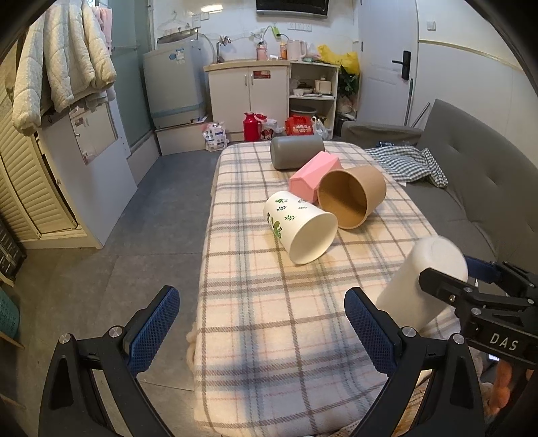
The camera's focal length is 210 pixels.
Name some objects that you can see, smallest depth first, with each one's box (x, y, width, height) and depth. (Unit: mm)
- checkered cloth: [194, 142, 241, 295]; 175 mm
- white paper cup: [264, 191, 74, 74]; 220 mm
- pink box: [289, 151, 53, 52]; 304 mm
- brown paper cup: [318, 166, 68, 63]; 329 mm
- gray cylindrical container: [270, 135, 54, 35]; 375 mm
- checkered cloth: [366, 146, 82, 42]; 784 mm
- washing machine: [143, 32, 63, 97]; 1274 mm
- red thermos: [243, 113, 19, 29]; 1461 mm

